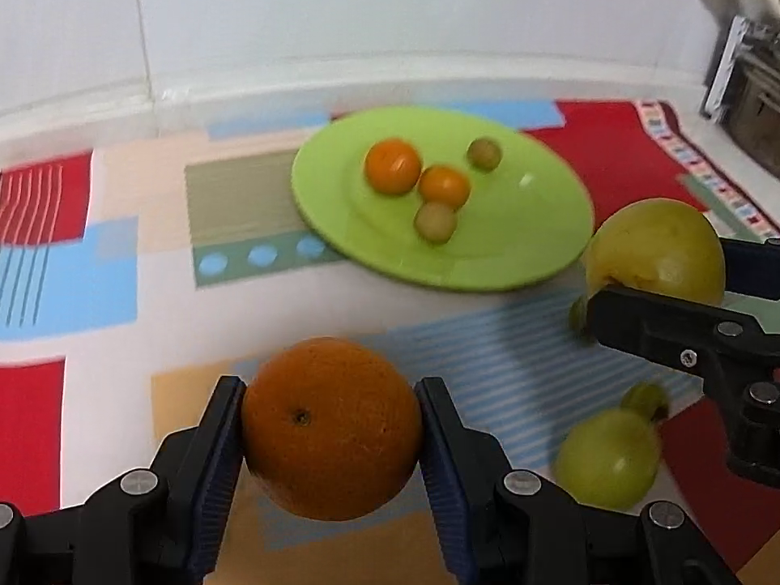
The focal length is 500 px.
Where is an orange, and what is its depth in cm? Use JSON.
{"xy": [328, 412], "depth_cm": 9.5}
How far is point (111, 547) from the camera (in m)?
0.058
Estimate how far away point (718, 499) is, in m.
0.180
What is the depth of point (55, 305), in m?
0.272
